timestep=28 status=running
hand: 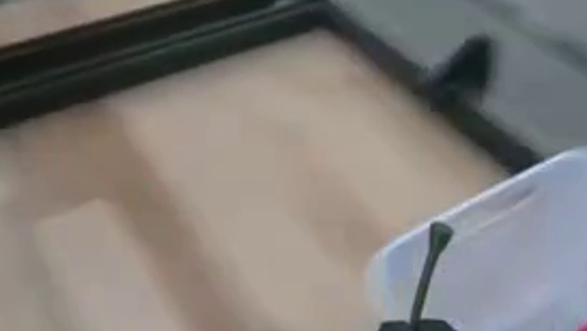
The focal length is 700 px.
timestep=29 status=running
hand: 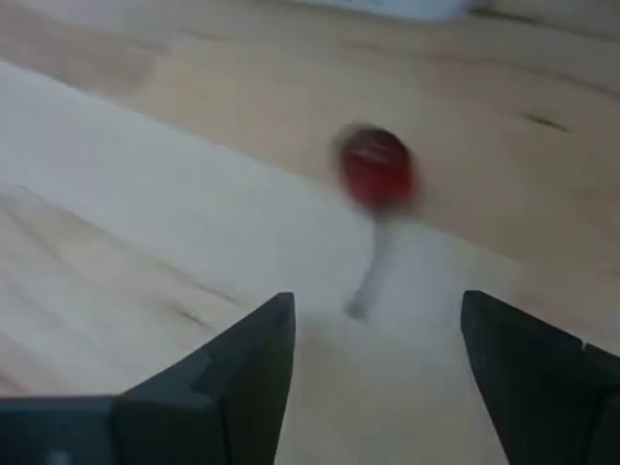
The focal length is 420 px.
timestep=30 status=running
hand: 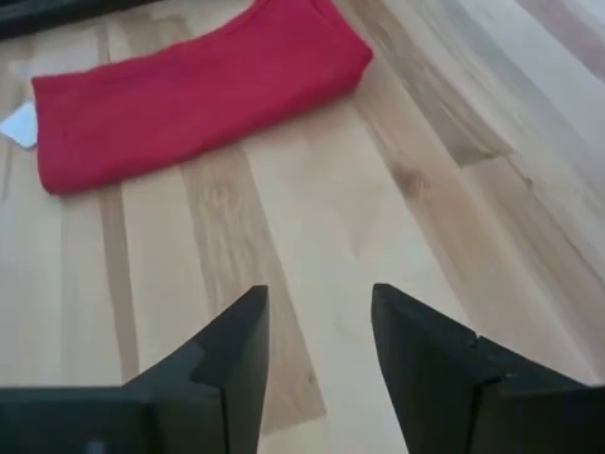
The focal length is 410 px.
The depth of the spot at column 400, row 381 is 0.087 metres.
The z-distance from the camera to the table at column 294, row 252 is 0.246 metres.
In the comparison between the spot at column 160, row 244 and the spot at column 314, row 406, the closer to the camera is the spot at column 314, row 406.
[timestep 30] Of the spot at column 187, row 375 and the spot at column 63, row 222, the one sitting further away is the spot at column 63, row 222.
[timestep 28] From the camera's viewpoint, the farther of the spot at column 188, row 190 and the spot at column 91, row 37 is the spot at column 91, row 37.
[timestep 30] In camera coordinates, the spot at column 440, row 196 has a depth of 0.262 metres.
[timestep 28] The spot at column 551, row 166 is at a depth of 0.325 metres.
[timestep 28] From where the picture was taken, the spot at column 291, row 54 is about 0.567 metres away.
